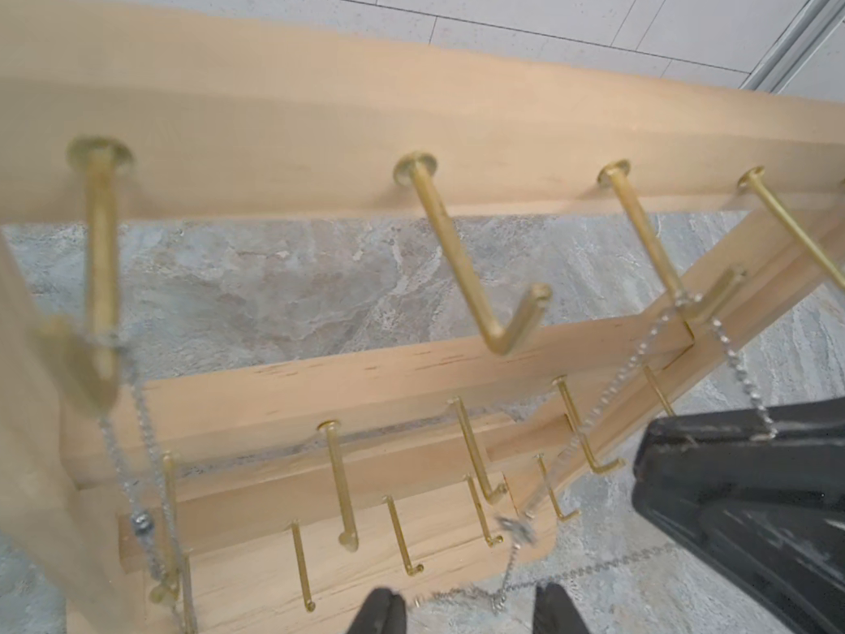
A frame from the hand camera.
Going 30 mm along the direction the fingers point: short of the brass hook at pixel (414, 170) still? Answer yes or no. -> no
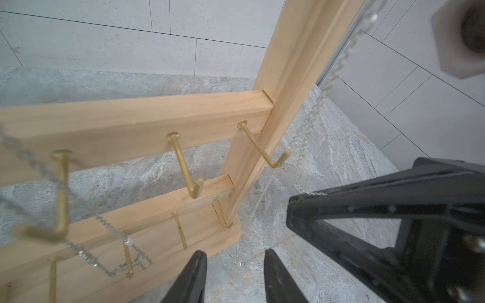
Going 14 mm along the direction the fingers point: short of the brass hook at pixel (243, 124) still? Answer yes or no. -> yes
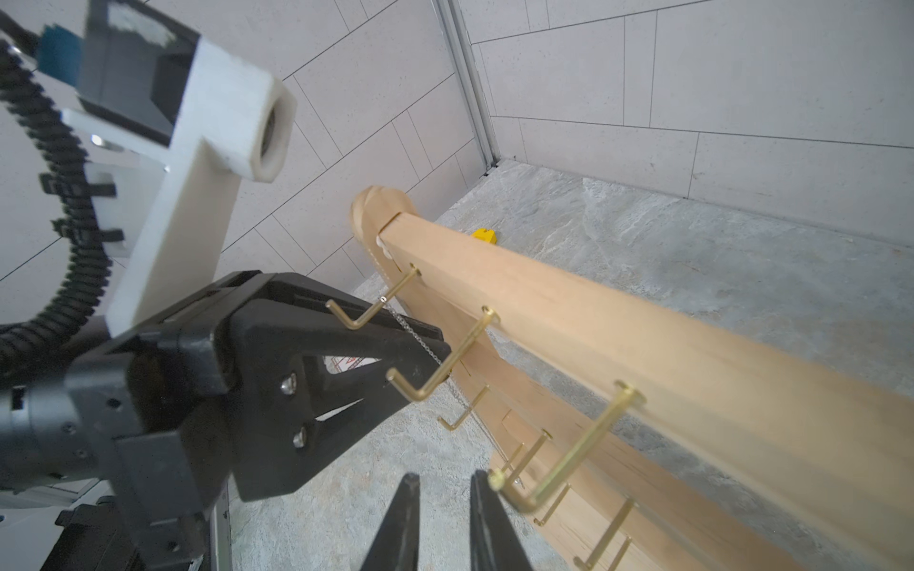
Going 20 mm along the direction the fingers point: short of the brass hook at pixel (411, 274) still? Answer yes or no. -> yes
